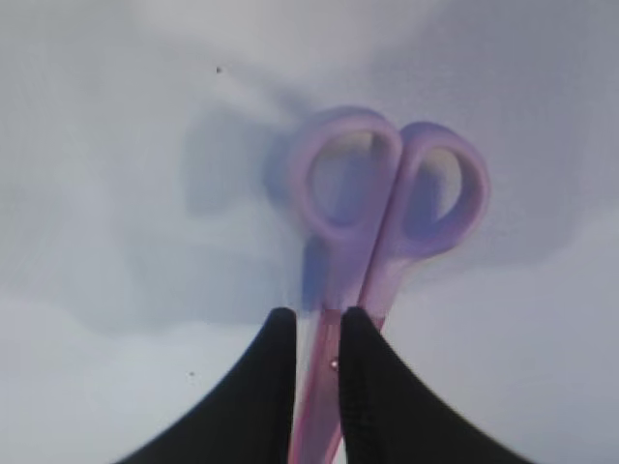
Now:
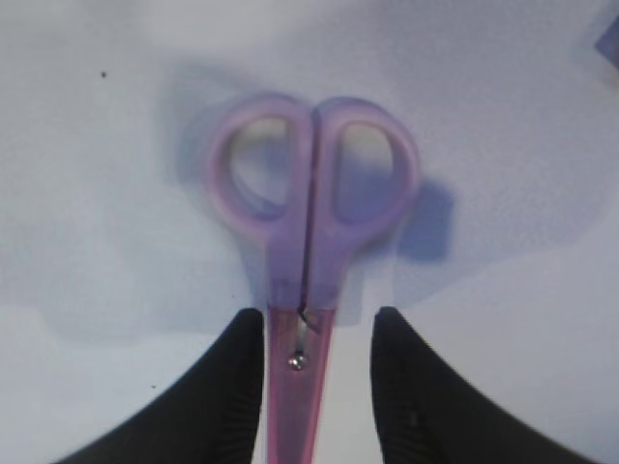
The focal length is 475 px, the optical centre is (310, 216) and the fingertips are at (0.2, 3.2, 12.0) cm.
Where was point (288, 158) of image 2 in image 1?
[372, 172]
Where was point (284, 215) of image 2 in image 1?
[358, 223]
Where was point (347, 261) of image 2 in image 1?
[407, 274]
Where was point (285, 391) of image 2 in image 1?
[324, 393]
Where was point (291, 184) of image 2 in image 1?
[371, 195]
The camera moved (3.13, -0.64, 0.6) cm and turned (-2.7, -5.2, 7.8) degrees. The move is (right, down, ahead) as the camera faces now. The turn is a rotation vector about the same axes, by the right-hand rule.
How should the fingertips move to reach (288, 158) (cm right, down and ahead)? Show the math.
Same point in image 1: (372, 172)
Lens distortion: small
With the camera's turn undone = (372, 172) rotated by (2.7, 5.2, -7.8) degrees = (409, 137)
Shift in x = 409 - 288 = 121 px
Pixels from centre = 409 - 310 = 99 px
Depth = (focal length * move right - pixels from centre * move ahead) / shift = (475 * 3.13 - 99 * 0.6) / 121 = (1486.75 - 59.4) / 121 = 1427.35 / 121 = 11.8 cm
Right of the camera = (x - centre x) * depth / focal length = (288 - 310) * 11.8 / 475 = -0.5 cm
Down from the camera = (y - centre y) * depth / focal length = (158 - 216) * 11.8 / 475 = -1.4 cm
From the fingertips = (right, down, depth) - fingertips = (-0.5, -1.4, 11.8) - (0.2, 3.2, 12.0) = (-0.7, -4.6, -0.2) cm
Between the fingers? no
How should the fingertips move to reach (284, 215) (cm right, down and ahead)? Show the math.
Same point in image 1: (358, 223)
Lens distortion: small
With the camera's turn undone = (358, 223) rotated by (2.7, 5.2, -7.8) degrees = (401, 191)
Shift in x = 401 - 284 = 117 px
Pixels from centre = 401 - 310 = 91 px
Depth = (focal length * move right - pixels from centre * move ahead) / shift = (475 * 3.13 - 91 * 0.6) / 117 = (1486.75 - 54.6) / 117 = 1432.15 / 117 = 12.2 cm
Right of the camera = (x - centre x) * depth / focal length = (284 - 310) * 12.2 / 475 = -0.7 cm
Down from the camera = (y - centre y) * depth / focal length = (215 - 216) * 12.2 / 475 = 0.0 cm
From the fingertips = (right, down, depth) - fingertips = (-0.7, 0.0, 12.2) - (0.2, 3.2, 12.0) = (-0.9, -3.2, 0.2) cm
Between the fingers? no
